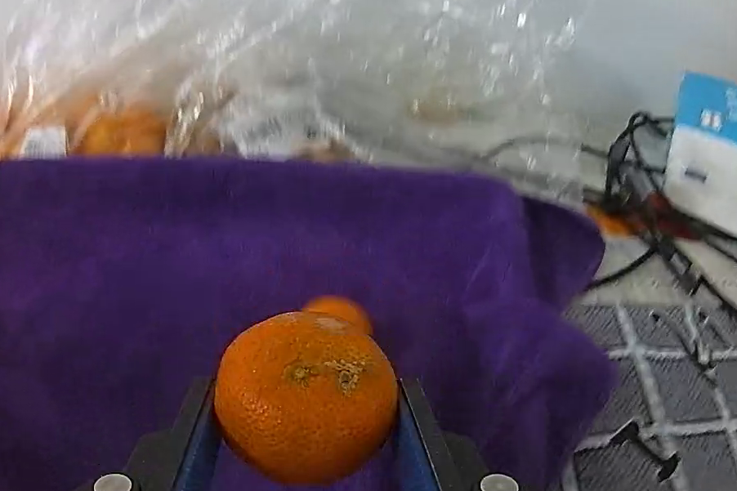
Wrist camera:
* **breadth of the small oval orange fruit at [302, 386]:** 1.5 inches
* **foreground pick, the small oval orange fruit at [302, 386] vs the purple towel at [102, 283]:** The small oval orange fruit
